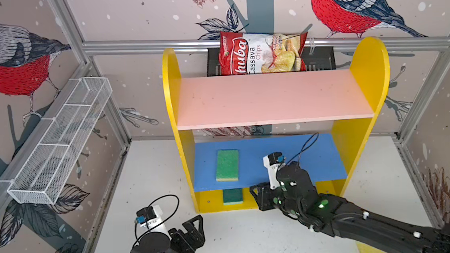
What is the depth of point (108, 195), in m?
1.114
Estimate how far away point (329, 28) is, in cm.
94.1
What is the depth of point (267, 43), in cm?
86.7
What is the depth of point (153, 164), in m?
1.147
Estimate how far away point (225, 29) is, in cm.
93.9
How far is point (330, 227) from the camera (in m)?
0.596
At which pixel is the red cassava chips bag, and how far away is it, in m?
(241, 54), 0.883 m
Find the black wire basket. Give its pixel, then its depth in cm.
(317, 57), 95.0 cm
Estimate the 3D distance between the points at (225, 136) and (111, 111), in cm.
46.2
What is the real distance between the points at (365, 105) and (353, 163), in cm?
19.4
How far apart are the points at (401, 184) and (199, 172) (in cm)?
74.2
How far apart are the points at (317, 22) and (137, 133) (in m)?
0.838
